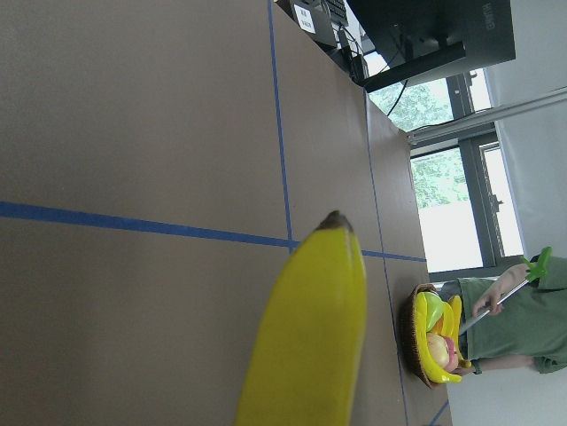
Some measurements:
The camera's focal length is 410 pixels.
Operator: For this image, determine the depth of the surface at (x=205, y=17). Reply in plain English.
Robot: About 49.5 centimetres.
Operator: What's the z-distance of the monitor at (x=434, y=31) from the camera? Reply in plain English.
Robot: I'd estimate 103.4 centimetres.
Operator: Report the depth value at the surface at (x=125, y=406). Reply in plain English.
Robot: Estimated at 31.4 centimetres.
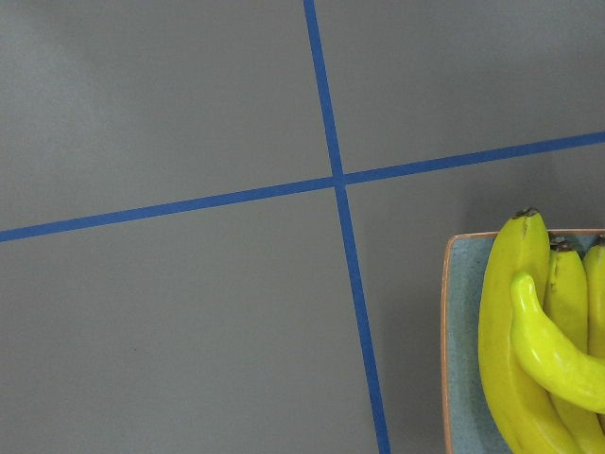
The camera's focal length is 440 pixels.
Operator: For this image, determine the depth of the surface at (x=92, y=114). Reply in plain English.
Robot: About 42.6 centimetres.
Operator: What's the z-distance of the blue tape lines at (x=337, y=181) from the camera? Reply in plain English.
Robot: I'd estimate 40.8 centimetres.
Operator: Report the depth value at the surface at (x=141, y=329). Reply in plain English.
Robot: Estimated at 40.7 centimetres.
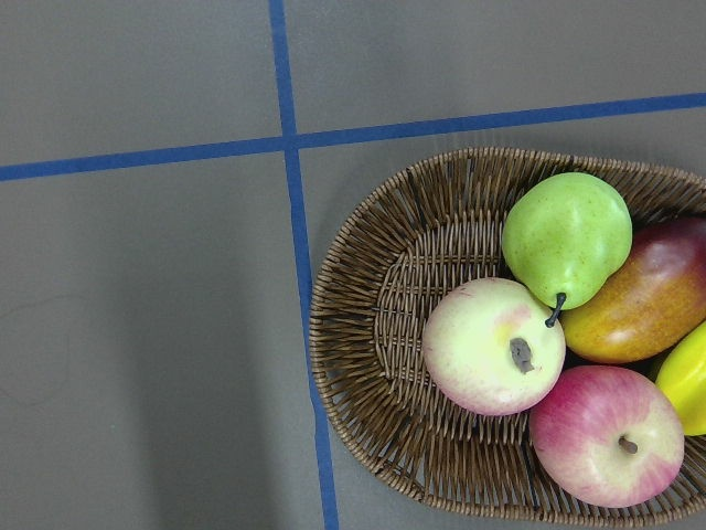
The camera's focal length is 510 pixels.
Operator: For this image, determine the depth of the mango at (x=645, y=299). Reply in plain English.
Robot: About 29.0 centimetres.
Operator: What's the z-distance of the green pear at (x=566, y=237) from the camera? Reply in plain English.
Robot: I'd estimate 28.1 centimetres.
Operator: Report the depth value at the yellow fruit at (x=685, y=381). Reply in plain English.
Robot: Estimated at 29.3 centimetres.
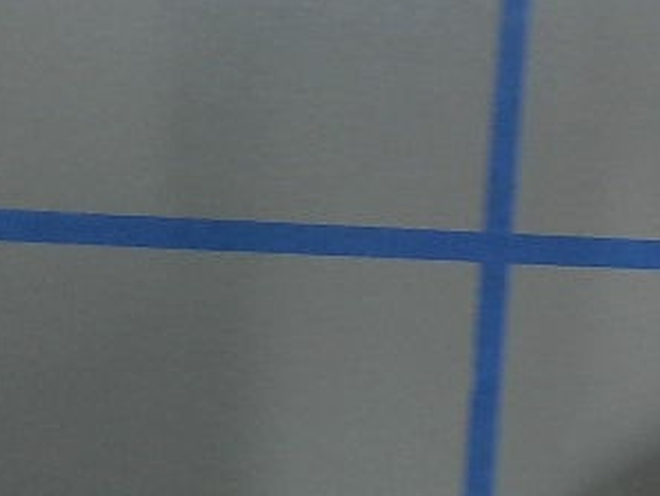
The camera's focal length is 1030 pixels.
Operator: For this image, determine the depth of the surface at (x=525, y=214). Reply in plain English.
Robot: About 33.9 centimetres.
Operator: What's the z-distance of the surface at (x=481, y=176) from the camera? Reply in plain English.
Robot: I'd estimate 34.0 centimetres.
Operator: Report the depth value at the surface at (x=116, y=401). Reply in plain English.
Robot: Estimated at 34.0 centimetres.
